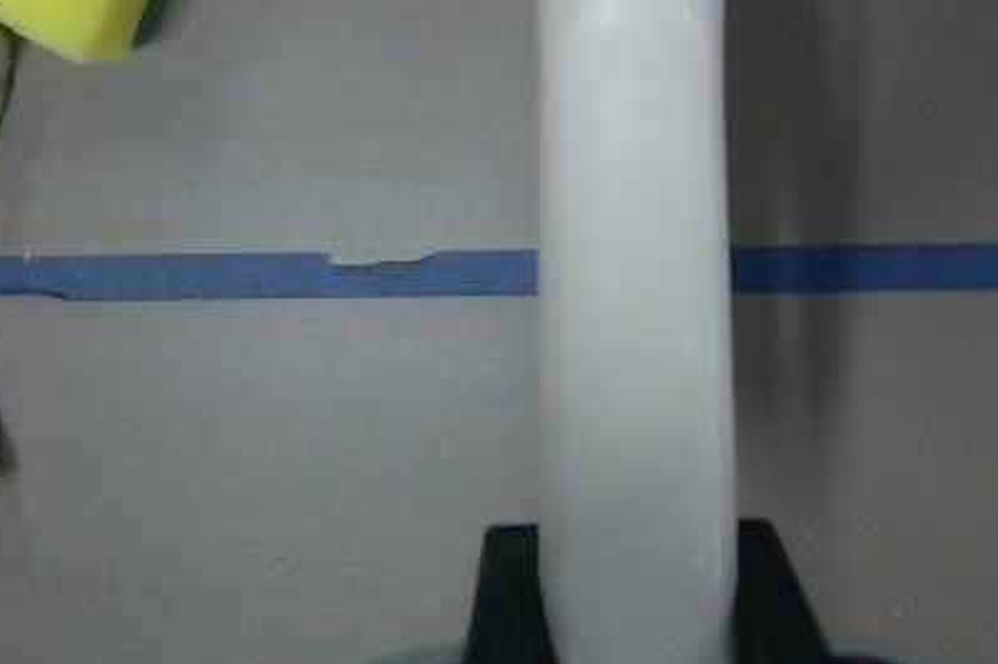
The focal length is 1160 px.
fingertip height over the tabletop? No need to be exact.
Around 8 centimeters
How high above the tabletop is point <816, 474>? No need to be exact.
Around 0 centimeters
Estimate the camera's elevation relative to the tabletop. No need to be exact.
Around 23 centimeters
